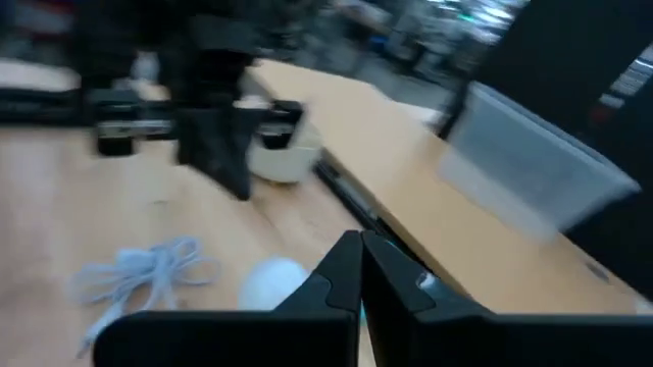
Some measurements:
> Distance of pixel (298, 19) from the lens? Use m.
approx. 3.700 m
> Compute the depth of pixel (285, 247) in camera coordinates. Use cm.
approx. 49.2 cm
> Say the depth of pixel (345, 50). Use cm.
approx. 395.5 cm
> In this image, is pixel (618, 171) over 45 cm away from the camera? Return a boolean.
true
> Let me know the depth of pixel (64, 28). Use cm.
approx. 40.7 cm
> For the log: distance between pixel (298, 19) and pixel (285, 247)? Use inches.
approx. 148.3 in
